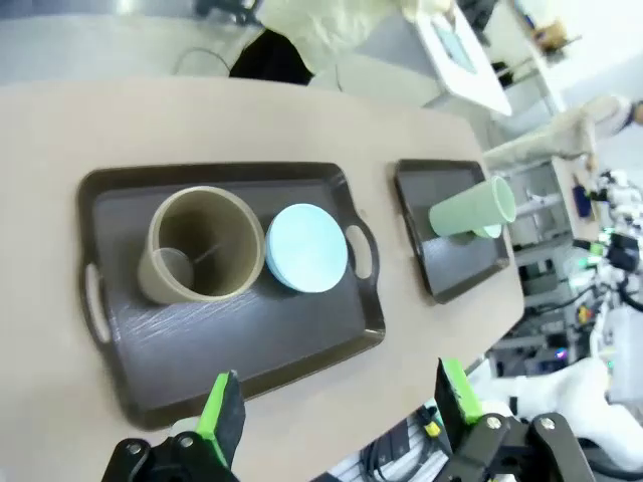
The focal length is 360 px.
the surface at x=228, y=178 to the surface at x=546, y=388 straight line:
85.8 cm
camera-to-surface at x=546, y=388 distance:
73.7 cm
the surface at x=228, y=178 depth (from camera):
45.6 cm
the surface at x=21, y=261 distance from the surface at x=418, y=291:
61.6 cm
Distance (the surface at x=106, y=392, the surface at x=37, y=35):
160.7 cm
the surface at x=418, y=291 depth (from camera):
65.2 cm
